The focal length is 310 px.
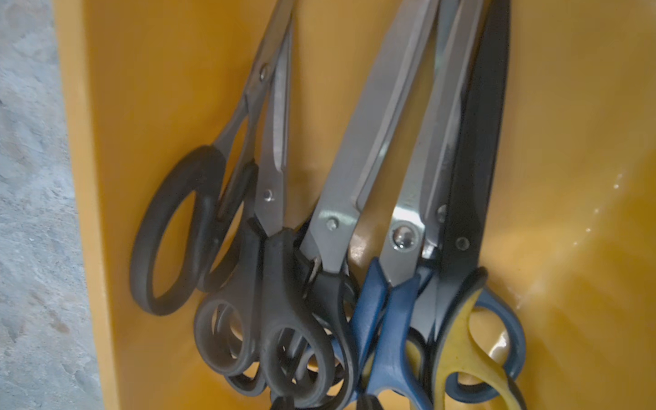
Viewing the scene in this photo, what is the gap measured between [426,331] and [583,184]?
7.8 cm

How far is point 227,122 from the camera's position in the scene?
0.10m

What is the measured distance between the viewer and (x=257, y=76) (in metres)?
0.10

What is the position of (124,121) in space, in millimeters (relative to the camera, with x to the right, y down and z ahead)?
(-46, -17, 71)

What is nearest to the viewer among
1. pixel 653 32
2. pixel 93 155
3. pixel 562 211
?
pixel 93 155

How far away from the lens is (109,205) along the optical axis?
0.07 m

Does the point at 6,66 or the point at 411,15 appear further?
the point at 6,66

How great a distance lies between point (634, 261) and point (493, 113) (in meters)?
0.07

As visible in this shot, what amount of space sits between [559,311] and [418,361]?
0.06 metres

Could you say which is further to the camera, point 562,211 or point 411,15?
point 562,211

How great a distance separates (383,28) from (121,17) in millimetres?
76

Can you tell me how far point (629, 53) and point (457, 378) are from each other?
0.13 meters

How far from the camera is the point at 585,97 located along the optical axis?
105 millimetres

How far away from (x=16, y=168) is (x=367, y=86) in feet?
0.56

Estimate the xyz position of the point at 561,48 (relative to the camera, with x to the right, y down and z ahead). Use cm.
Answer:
(7.5, -4.7, 10.2)

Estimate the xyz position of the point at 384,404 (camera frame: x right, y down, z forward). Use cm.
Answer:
(2.8, 9.3, 14.6)

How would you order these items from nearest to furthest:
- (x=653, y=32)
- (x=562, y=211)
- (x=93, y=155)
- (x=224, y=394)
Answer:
1. (x=93, y=155)
2. (x=653, y=32)
3. (x=562, y=211)
4. (x=224, y=394)

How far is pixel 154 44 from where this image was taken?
0.07 meters

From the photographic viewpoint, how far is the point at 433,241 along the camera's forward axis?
11.5 centimetres

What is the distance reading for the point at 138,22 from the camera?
0.223ft

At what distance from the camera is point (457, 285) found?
113 mm

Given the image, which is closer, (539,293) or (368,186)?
(368,186)

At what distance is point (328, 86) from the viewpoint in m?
0.12
